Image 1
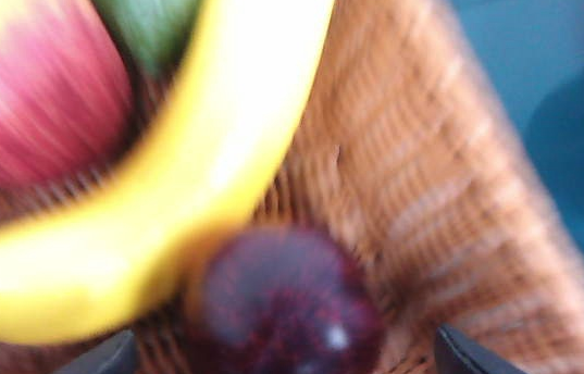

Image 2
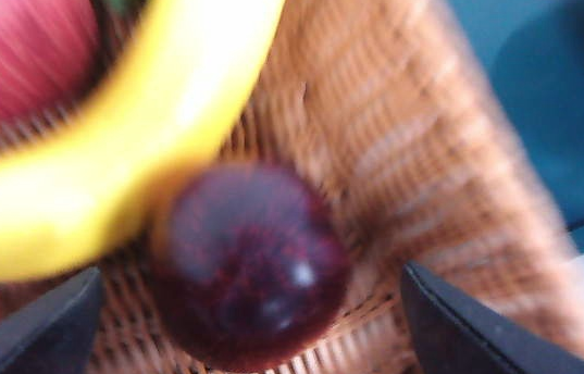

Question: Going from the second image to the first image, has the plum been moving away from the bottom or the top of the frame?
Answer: the top

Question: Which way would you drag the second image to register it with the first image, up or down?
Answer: down

